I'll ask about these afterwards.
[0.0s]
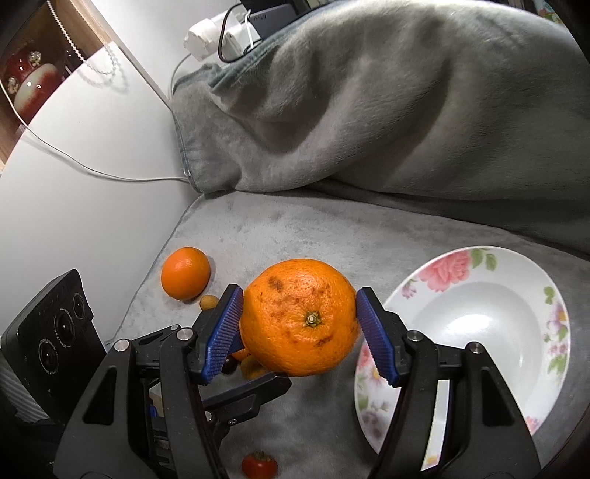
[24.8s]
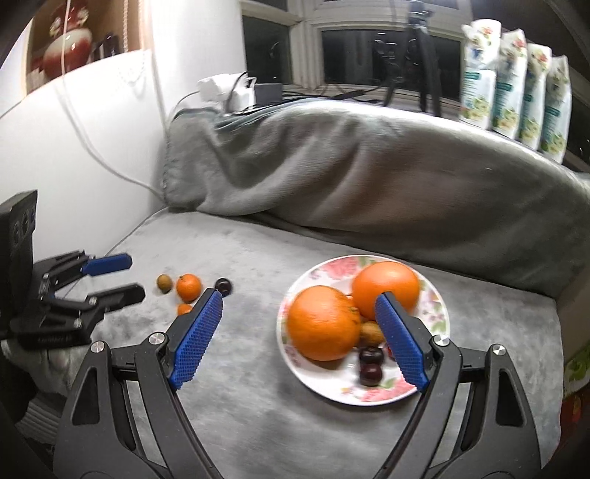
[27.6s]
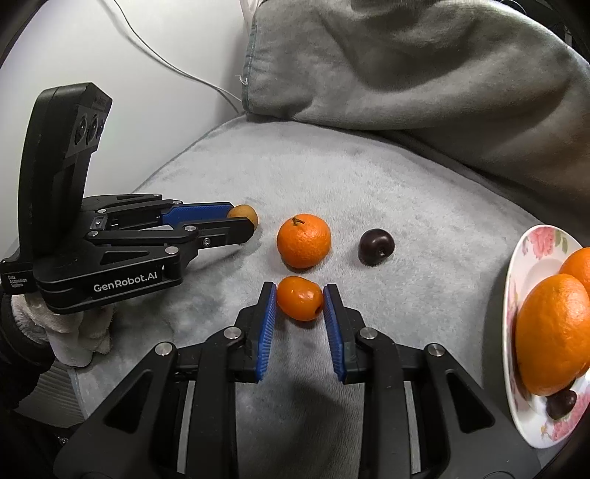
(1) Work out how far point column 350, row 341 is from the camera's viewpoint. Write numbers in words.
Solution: three inches
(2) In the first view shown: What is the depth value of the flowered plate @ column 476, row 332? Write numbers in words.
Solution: five inches
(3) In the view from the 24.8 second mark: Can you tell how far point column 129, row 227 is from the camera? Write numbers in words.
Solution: sixteen inches
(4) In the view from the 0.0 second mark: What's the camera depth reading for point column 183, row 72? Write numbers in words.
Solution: twelve inches
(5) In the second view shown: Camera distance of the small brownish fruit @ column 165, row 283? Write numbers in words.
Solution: eleven inches
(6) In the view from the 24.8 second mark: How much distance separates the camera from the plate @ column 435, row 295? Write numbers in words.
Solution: eight inches
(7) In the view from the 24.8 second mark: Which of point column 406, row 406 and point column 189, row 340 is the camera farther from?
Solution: point column 406, row 406
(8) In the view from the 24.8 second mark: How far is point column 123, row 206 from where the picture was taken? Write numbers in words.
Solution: fifteen inches
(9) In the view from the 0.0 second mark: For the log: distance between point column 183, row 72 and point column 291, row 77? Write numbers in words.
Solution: twelve inches
